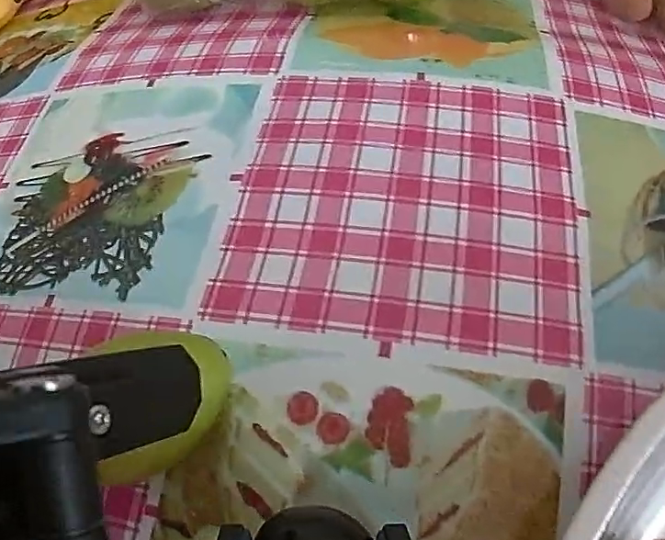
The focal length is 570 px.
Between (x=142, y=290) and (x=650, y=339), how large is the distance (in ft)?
0.570

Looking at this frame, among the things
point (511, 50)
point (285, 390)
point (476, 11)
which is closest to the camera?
point (285, 390)

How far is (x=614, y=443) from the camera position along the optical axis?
14.7 centimetres

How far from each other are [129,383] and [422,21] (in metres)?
0.240

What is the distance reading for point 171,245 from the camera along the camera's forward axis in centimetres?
20.1

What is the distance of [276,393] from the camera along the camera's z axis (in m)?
0.165

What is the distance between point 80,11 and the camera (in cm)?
33.4

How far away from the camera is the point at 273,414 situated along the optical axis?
16.1 cm

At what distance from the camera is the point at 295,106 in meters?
0.235

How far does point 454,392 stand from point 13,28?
0.393 metres

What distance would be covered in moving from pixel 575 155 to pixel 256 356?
146 mm

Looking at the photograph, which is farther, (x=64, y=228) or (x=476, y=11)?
(x=476, y=11)

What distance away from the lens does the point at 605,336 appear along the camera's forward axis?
16.6 cm

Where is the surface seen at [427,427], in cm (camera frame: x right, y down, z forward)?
(2.7, 4.4, 15.5)

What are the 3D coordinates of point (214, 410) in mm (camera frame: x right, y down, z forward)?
(-32, 37, 144)

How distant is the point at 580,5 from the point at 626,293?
7.97 inches

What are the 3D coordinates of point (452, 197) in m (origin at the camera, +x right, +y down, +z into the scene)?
(0.043, -0.027, 0.200)

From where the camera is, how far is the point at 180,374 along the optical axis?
115 millimetres

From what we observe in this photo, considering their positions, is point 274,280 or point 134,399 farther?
point 274,280

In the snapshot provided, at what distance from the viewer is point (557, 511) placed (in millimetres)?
138

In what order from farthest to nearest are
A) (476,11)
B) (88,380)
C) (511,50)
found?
(476,11) → (511,50) → (88,380)

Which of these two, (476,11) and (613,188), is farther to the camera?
(476,11)

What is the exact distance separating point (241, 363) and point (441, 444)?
66 mm
